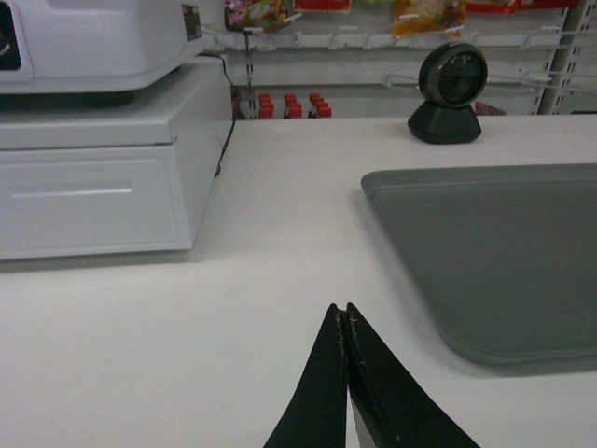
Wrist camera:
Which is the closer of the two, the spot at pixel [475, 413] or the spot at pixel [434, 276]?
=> The spot at pixel [475, 413] is in front.
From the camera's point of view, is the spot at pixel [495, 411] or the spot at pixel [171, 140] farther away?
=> The spot at pixel [171, 140] is further.
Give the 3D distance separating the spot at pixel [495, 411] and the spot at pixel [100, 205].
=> approx 27.2cm
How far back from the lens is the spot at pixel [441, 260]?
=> It's about 29.9cm away.
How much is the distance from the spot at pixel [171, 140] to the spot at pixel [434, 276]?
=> I'd say 21.0cm.
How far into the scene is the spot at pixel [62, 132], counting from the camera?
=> It's roughly 23.3cm from the lens.
